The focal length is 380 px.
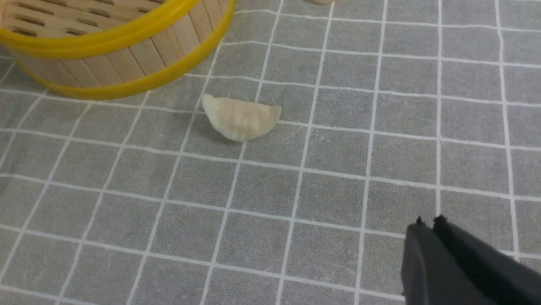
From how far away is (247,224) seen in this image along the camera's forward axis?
274mm

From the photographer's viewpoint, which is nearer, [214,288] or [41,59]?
[214,288]

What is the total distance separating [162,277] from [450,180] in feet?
0.70

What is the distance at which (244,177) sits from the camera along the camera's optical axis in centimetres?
29.2

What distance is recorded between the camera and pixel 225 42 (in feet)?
1.18

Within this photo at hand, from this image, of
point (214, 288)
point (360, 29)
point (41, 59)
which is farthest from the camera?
point (360, 29)

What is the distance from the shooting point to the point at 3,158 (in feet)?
1.05

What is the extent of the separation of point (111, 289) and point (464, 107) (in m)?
0.29

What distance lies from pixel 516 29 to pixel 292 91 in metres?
0.20

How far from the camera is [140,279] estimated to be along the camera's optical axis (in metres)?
0.26

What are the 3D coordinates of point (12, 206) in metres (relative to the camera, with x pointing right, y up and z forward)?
(-0.206, -0.036, 0.298)

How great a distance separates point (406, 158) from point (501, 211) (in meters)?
0.07

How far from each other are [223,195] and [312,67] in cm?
13.9

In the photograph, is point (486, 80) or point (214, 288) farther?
point (486, 80)

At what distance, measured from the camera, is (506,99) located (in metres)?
0.30

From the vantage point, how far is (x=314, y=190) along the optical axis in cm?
28.1

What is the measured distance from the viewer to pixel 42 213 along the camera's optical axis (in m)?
0.29

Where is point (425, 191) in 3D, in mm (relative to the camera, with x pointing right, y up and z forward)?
(104, -23, 272)

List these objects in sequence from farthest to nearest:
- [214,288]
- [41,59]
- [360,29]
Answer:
[360,29]
[41,59]
[214,288]

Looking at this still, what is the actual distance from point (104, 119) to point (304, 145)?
0.571 ft

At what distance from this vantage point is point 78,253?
276mm

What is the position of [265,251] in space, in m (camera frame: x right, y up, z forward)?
(-0.009, -0.063, 0.263)
